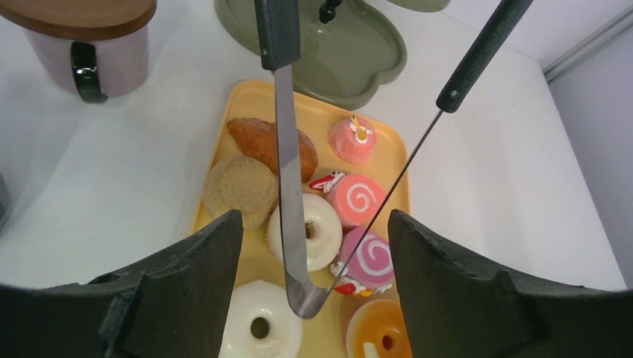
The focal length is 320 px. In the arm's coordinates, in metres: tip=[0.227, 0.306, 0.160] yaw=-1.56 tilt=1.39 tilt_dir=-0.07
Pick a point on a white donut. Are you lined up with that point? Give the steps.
White donut: pixel (257, 298)
Where the gripper would land, going straight down: (315, 215)
Gap right in the image ≈ 0.007 m, ignoring height (the point only appears left of the landing spot because of the viewpoint)
Gap up in the image ≈ -0.022 m
Image right, in the arm's axes = (cos(yaw), sin(yaw)) = (cos(-1.56), sin(-1.56)) = (0.011, -1.000)
Image up, in the arm's axes = (-sin(yaw), cos(yaw)) = (1.000, 0.011)
Move = gap right × image right + gap up × image up = 0.007 × (0.011, -1.000) + (-0.022) × (1.000, 0.011) = (-0.022, -0.007) m
Goal = tip + move = (0.227, 0.306) + (-0.022, -0.007) = (0.205, 0.299) m
Length of the move = √((-0.022)² + (-0.007)²) = 0.023 m
Lined up (within 0.02 m)? 0.023 ≥ 0.02, so no
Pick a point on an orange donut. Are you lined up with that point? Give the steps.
Orange donut: pixel (376, 338)
Where the gripper would land, going straight down: (315, 215)
Gap right in the image ≈ 0.107 m
Gap up in the image ≈ -0.049 m
Image right, in the arm's axes = (cos(yaw), sin(yaw)) = (cos(-1.56), sin(-1.56)) = (0.011, -1.000)
Image up, in the arm's axes = (-sin(yaw), cos(yaw)) = (1.000, 0.011)
Move = gap right × image right + gap up × image up = 0.107 × (0.011, -1.000) + (-0.049) × (1.000, 0.011) = (-0.048, -0.108) m
Goal = tip + move = (0.227, 0.306) + (-0.048, -0.108) = (0.179, 0.198) m
Length of the move = √((-0.048)² + (-0.108)²) = 0.118 m
Lined up (within 0.02 m)? 0.118 ≥ 0.02, so no
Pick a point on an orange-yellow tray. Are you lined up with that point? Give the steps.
Orange-yellow tray: pixel (251, 100)
Where the gripper would land, going straight down: (315, 215)
Gap right in the image ≈ -0.013 m
Gap up in the image ≈ 0.189 m
Image right, in the arm's axes = (cos(yaw), sin(yaw)) = (cos(-1.56), sin(-1.56)) = (0.011, -1.000)
Image up, in the arm's axes = (-sin(yaw), cos(yaw)) = (1.000, 0.011)
Move = gap right × image right + gap up × image up = -0.013 × (0.011, -1.000) + 0.189 × (1.000, 0.011) = (0.189, 0.015) m
Goal = tip + move = (0.227, 0.306) + (0.189, 0.015) = (0.416, 0.321) m
Length of the move = √(0.189² + 0.015²) = 0.190 m
Lined up (within 0.02 m)? 0.190 ≥ 0.02, so no
